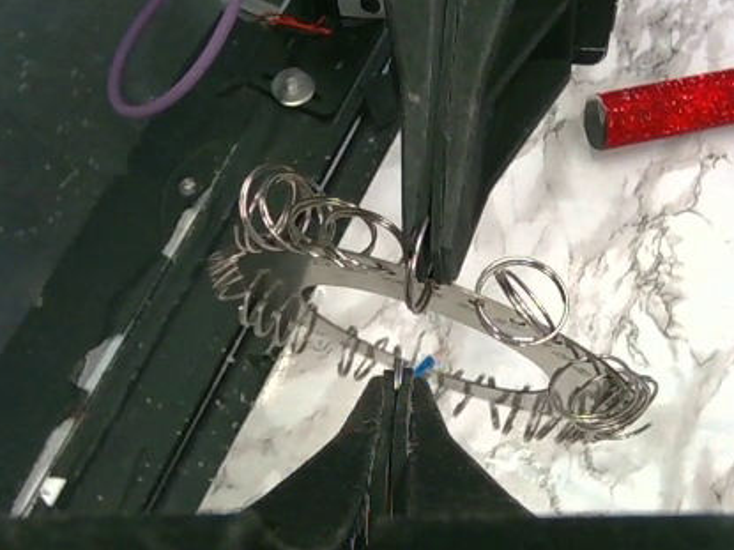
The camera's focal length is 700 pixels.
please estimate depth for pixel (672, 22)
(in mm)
about 520 mm
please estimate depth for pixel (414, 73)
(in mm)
about 146 mm
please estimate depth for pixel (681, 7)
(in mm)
about 525 mm
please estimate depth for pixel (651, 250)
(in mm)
about 461 mm
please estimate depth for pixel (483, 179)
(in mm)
about 169 mm
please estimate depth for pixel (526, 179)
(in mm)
about 479 mm
